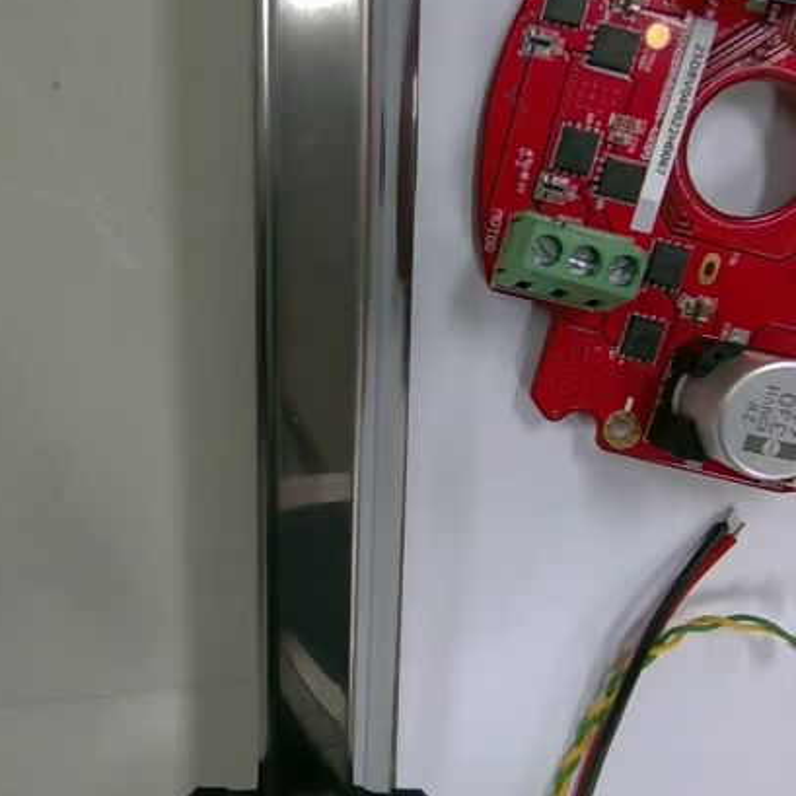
Prompt: Need the green connector's length. Give it in inches. Just the number.
Response: 0.7

